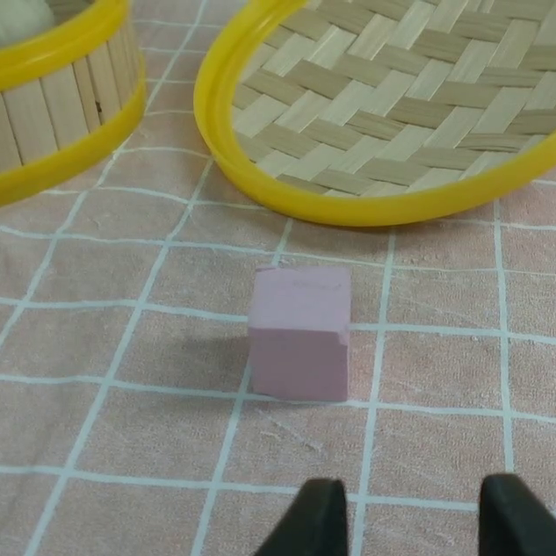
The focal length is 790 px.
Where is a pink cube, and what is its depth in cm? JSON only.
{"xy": [301, 295], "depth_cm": 27.7}
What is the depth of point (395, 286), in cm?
33.3
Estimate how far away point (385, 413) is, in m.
0.282
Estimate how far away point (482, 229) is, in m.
0.366
